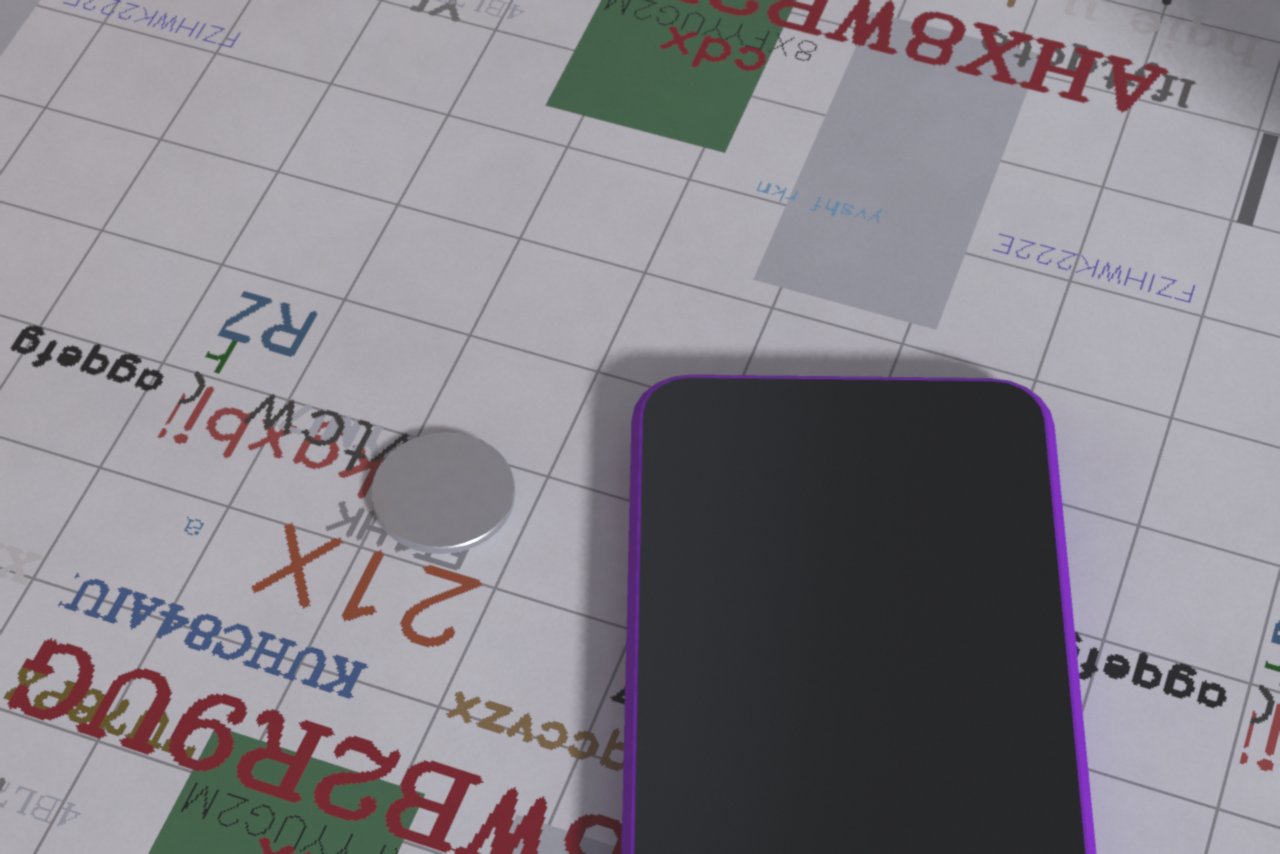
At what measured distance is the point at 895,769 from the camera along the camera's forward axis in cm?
41.6

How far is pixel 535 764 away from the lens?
426mm

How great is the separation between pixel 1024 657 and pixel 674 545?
0.060 meters

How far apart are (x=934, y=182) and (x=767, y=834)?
14.7 cm

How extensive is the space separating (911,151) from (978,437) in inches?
2.95

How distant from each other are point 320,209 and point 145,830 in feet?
0.433

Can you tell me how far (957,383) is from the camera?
46.2 cm

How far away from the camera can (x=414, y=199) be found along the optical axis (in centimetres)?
50.0

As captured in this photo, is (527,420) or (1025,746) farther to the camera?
(527,420)

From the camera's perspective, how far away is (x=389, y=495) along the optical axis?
1.495 ft

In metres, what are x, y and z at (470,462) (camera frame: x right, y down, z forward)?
(-0.029, 0.006, 0.460)

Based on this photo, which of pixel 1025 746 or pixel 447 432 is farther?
pixel 447 432

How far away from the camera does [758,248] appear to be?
492 millimetres

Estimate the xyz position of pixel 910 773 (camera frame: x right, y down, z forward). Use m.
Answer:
(0.042, 0.054, 0.416)

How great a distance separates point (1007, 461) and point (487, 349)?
95mm

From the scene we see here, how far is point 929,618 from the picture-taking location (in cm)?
43.3

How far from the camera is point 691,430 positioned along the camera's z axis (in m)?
0.456

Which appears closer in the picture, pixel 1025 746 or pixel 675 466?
pixel 1025 746

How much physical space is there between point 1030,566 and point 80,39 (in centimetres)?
21.9

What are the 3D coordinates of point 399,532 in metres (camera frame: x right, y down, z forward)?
(-0.041, 0.018, 0.451)

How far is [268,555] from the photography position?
17.75 inches
